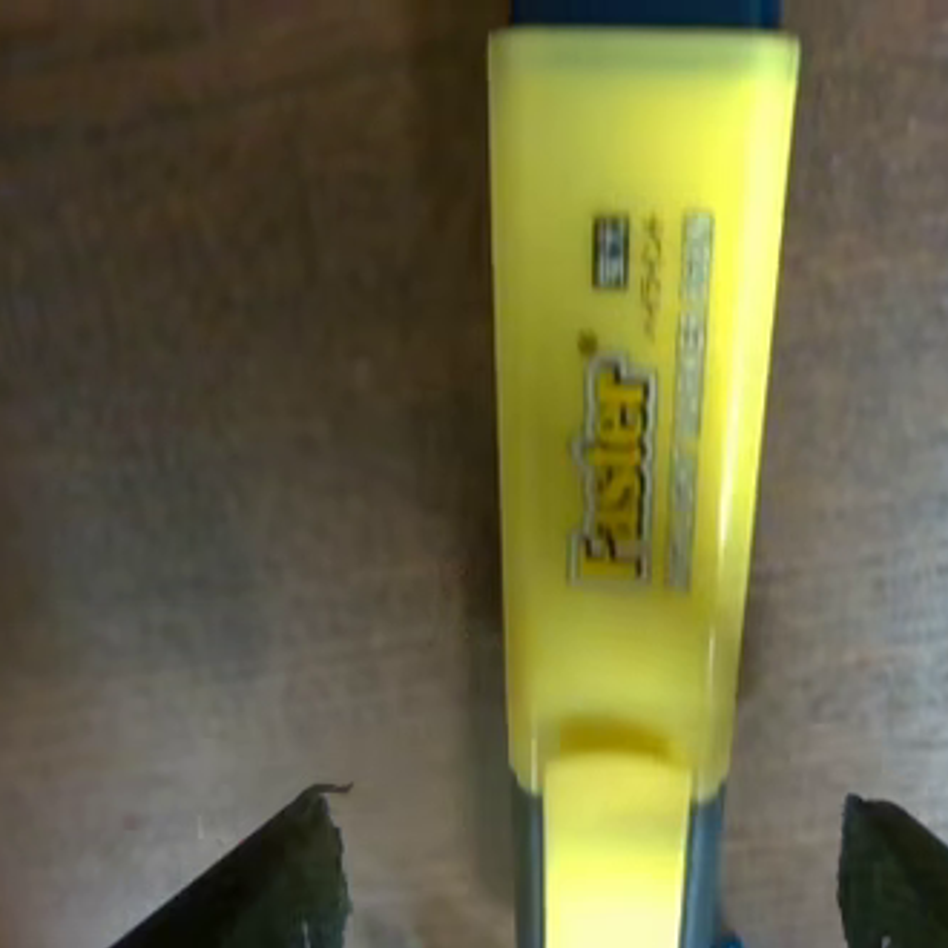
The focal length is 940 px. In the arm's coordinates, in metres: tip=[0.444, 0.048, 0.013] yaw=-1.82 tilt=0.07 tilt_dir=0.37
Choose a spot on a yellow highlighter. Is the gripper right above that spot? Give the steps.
Yellow highlighter: at (642, 73)
Where the gripper would land: (597, 819)
Error right in the image ≈ 0.003 m
Error up in the image ≈ 0.072 m
Image right, in the arm's axes = (cos(yaw), sin(yaw)) = (cos(-1.82), sin(-1.82)) = (-0.247, -0.969)
Image up, in the arm's axes = (-sin(yaw), cos(yaw)) = (0.969, -0.247)
Move = error right × image right + error up × image up = 0.003 × (-0.247, -0.969) + 0.072 × (0.969, -0.247) = (0.069, -0.021) m
New position = tip + move = (0.444, 0.048) + (0.069, -0.021) = (0.513, 0.027) m
Distance to move = √(0.069² + (-0.021)²) = 0.072 m
Lined up (within 0.02 m)? 0.072 ≥ 0.02, so no
